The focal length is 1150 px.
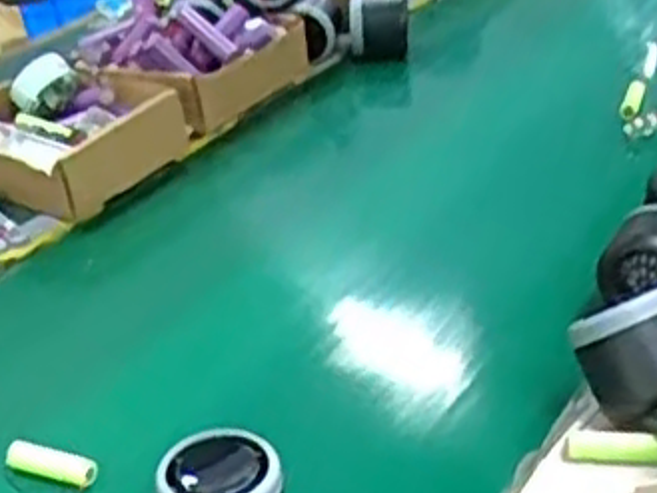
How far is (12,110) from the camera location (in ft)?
3.224

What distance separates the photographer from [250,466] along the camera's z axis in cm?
54.4

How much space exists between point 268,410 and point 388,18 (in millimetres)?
487

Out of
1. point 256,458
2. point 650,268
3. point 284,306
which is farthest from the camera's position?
point 284,306

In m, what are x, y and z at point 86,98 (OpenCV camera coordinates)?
(-0.211, -0.129, 1.005)

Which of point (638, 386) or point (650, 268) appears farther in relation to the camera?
point (650, 268)

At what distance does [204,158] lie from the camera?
107.1cm

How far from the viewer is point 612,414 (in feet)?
1.988

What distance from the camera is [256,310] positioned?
1249 mm

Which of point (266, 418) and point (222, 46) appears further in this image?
point (266, 418)

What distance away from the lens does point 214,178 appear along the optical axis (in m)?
1.100

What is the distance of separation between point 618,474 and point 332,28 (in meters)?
0.704

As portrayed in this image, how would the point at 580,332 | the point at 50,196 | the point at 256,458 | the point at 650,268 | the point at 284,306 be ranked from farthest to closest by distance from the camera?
the point at 284,306, the point at 50,196, the point at 650,268, the point at 580,332, the point at 256,458

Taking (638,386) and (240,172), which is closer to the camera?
(638,386)

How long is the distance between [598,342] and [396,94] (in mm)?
679

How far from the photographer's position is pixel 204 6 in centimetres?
106.1

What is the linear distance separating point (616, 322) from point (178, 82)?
1.606 feet

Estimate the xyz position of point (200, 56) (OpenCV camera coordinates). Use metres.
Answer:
(-0.115, -0.171, 1.035)

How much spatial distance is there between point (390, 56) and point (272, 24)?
0.466ft

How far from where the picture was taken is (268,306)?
4.139ft

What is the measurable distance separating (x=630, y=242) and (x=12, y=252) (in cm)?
44.9

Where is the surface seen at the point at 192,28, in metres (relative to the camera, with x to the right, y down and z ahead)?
(-0.121, -0.195, 1.029)

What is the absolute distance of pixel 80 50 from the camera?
108.8 cm
